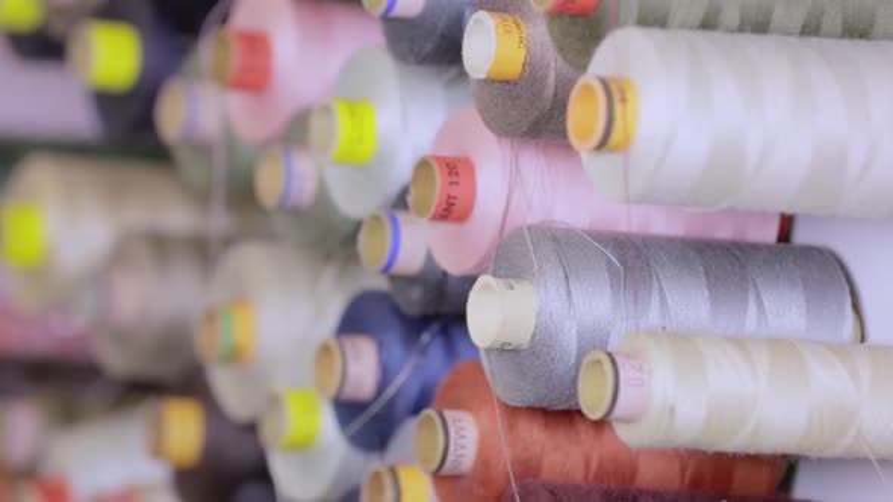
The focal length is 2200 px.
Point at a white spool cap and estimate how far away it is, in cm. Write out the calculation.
Pixel: (501, 313)
Edges: (498, 278), (504, 350)
Span in pixels = sqrt((504 - 498)**2 + (350 - 278)**2) = 72 px
True span ~ 2.1 cm
Distance from the camera = focal length * true span / span in pixels = 2200 * 2.1 / 72 = 64.2 cm
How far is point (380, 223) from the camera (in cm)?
74.3
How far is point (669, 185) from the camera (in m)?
0.601
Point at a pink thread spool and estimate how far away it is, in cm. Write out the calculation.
Pixel: (536, 197)
Edges: (412, 182), (778, 227)
Span in pixels = sqrt((778 - 412)**2 + (227 - 182)**2) = 369 px
True span ~ 11.5 cm
Distance from the camera = focal length * true span / span in pixels = 2200 * 11.5 / 369 = 68.6 cm
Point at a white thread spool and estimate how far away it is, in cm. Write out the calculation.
Pixel: (274, 319)
Edges: (220, 404), (315, 254)
Span in pixels = sqrt((315 - 220)**2 + (404 - 254)**2) = 178 px
True span ~ 7.1 cm
Distance from the camera = focal length * true span / span in pixels = 2200 * 7.1 / 178 = 87.8 cm
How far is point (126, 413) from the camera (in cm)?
110.0
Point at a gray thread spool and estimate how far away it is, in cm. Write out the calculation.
Pixel: (644, 300)
Edges: (468, 318), (846, 281)
Span in pixels = sqrt((846 - 468)**2 + (318 - 281)**2) = 380 px
True span ~ 11.3 cm
Distance from the camera = focal length * true span / span in pixels = 2200 * 11.3 / 380 = 65.4 cm
